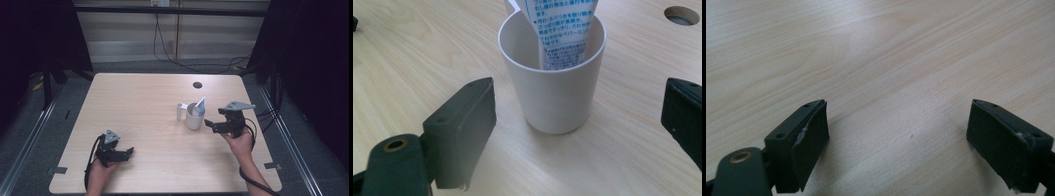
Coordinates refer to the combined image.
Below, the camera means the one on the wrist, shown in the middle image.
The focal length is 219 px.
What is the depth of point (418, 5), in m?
0.367
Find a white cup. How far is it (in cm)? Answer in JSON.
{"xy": [554, 81], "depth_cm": 13.6}
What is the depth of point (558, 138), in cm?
20.6
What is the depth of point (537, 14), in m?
0.118
